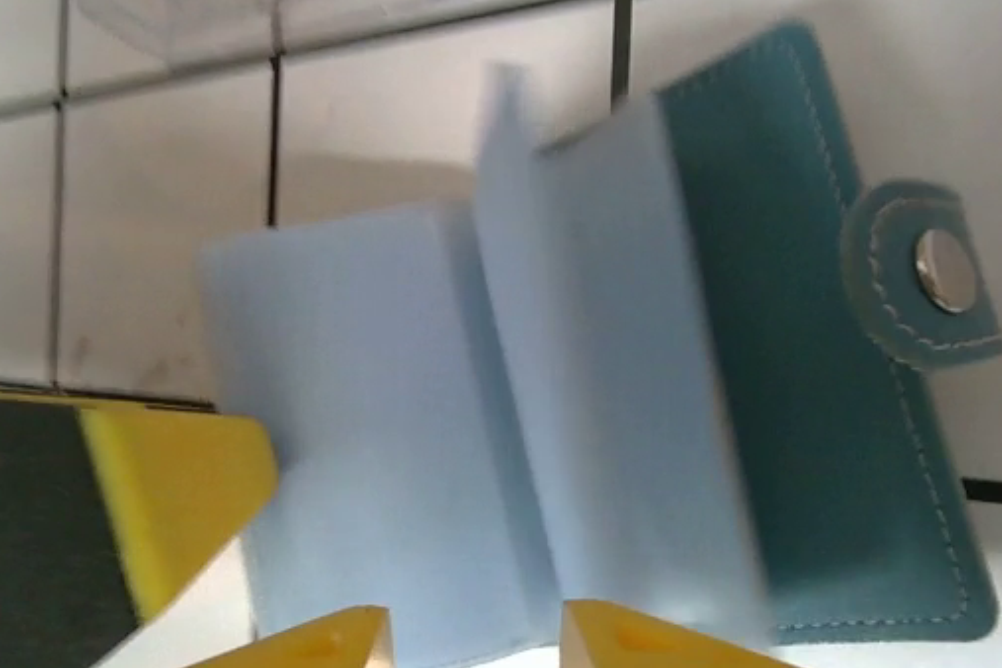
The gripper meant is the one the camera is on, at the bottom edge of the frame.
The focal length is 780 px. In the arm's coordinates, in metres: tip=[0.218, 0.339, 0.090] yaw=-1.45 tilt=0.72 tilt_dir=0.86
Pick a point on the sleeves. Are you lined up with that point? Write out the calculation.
Sleeves: at (362, 408)
Where the gripper would land if lowered straight down: (673, 534)
Offset right in the picture ≈ -0.057 m
Offset up in the picture ≈ 0.027 m
Picture right, in the arm's axes = (cos(yaw), sin(yaw)) = (cos(-1.45), sin(-1.45)) = (0.121, -0.993)
Picture up, in the arm's axes = (-sin(yaw), cos(yaw)) = (0.993, 0.121)
Move = offset right × picture right + offset up × picture up = -0.057 × (0.121, -0.993) + 0.027 × (0.993, 0.121) = (0.020, 0.060) m
Goal = tip + move = (0.218, 0.339) + (0.020, 0.060) = (0.238, 0.399) m
Length of the move = √(0.020² + 0.060²) = 0.063 m
Lined up (within 0.02 m)? 0.063 ≥ 0.02, so no
